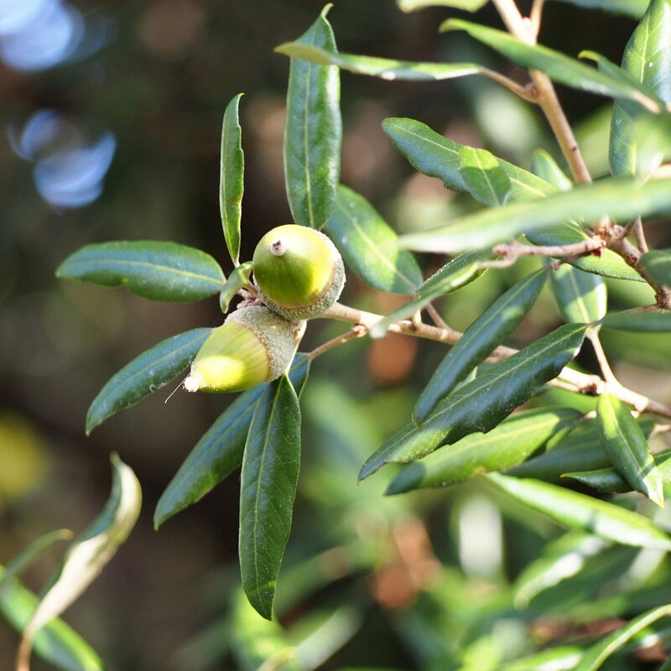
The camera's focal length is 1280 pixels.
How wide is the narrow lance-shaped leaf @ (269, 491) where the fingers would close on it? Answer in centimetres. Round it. 1 cm
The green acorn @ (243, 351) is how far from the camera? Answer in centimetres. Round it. 22 cm
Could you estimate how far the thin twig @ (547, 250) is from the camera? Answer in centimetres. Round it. 21 cm
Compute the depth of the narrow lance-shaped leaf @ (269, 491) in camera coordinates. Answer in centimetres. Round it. 23 cm
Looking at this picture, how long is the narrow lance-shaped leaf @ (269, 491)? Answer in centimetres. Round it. 4 cm
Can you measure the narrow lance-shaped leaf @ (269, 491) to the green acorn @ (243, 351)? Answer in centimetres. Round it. 3 cm
